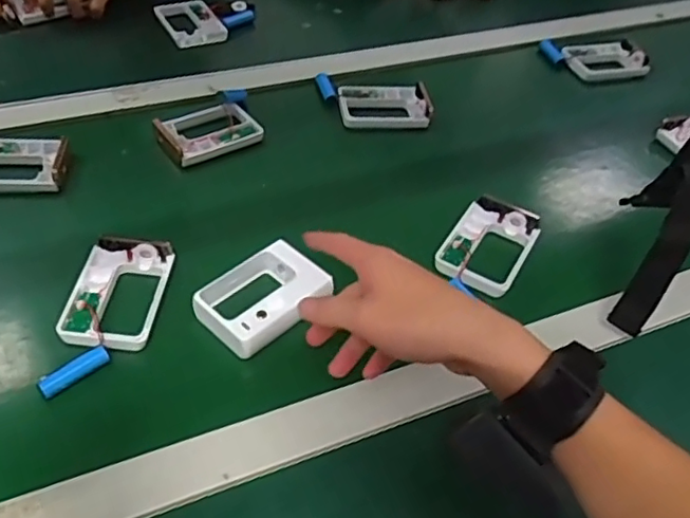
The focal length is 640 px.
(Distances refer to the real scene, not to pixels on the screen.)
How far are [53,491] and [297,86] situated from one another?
1.743ft

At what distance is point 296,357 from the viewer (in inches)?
19.82

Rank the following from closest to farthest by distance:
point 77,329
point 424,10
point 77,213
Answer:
point 77,329
point 77,213
point 424,10

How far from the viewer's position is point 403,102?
75.5cm

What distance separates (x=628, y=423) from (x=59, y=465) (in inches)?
14.24

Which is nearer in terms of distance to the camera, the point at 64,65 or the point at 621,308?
the point at 621,308

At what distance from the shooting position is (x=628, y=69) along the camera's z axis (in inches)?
34.70

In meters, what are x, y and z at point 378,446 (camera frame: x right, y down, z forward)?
(0.023, 0.128, 0.440)

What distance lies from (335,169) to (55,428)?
1.177 feet

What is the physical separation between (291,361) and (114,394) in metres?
0.133

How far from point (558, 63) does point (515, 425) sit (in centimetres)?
64.6

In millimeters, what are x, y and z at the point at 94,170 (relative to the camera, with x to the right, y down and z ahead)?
(-243, -86, 617)

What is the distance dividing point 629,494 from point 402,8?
0.854 m

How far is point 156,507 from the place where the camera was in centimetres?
39.0

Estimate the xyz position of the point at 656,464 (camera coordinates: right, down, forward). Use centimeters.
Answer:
(16.4, 10.8, 34.4)

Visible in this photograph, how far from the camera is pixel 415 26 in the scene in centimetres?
103.4

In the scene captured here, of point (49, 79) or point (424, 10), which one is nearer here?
point (49, 79)

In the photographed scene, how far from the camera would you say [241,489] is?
410 millimetres

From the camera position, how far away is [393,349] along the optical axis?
0.384 m

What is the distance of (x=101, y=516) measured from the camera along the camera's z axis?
38.4 cm

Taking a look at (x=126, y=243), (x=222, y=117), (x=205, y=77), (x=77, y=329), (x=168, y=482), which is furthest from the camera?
(x=205, y=77)

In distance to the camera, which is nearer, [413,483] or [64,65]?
[413,483]

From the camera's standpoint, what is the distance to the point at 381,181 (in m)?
0.652
